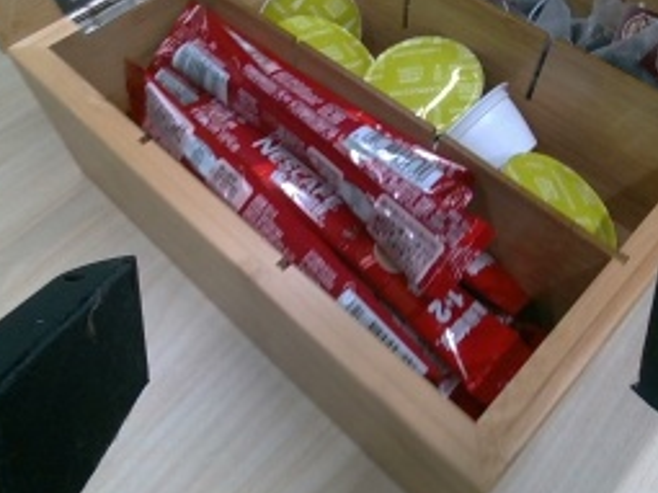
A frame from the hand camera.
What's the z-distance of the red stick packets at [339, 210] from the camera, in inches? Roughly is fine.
7 in, roughly.

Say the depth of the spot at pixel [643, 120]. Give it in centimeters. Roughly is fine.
It's roughly 21 cm from the lens.

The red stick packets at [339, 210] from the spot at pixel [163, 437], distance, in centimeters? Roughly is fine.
Close to 11 cm.

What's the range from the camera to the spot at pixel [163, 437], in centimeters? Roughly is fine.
Around 21 cm.

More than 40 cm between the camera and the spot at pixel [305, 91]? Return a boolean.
False

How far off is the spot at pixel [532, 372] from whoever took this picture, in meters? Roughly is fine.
It's roughly 0.14 m from the lens.

